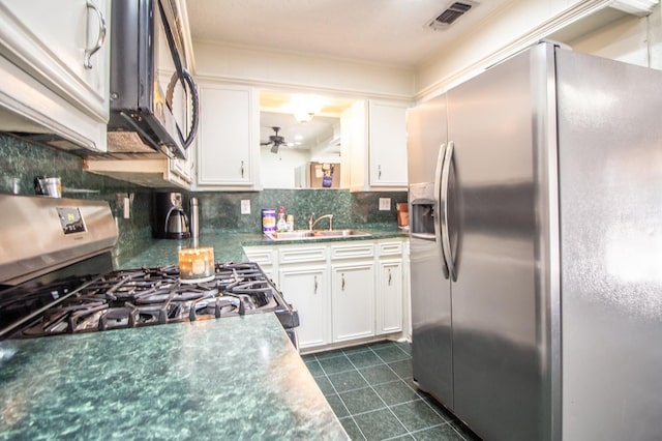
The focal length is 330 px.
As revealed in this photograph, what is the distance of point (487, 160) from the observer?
1.34m

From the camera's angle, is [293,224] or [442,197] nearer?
[442,197]

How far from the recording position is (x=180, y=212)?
7.63ft

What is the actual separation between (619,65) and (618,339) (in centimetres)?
104

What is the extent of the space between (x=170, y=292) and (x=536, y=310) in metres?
1.22

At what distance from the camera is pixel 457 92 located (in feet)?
4.94

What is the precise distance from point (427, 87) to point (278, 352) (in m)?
2.84

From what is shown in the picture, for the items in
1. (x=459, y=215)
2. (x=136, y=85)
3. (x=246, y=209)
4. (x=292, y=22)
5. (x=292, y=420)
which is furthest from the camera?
(x=246, y=209)

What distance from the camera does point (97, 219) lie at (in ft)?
3.68

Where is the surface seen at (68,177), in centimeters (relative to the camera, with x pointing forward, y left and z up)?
(110, 89, 14)

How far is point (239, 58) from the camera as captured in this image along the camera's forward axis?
2551mm

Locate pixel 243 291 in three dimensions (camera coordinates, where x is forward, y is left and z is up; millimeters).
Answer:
(910, 245, -198)

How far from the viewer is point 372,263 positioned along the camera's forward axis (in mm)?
2600

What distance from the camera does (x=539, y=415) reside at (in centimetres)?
117

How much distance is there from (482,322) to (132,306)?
1.31 metres

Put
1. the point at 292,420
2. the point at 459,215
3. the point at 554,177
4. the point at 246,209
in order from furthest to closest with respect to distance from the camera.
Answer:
the point at 246,209 → the point at 459,215 → the point at 554,177 → the point at 292,420

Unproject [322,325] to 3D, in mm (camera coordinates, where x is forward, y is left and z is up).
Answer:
(2480, 67, -801)

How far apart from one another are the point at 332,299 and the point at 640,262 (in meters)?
1.78

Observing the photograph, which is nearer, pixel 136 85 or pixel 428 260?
pixel 136 85

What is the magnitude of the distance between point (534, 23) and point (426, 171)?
1.13 metres

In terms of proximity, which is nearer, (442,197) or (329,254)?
(442,197)

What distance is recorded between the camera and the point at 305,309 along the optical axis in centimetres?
243

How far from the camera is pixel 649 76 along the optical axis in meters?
1.29
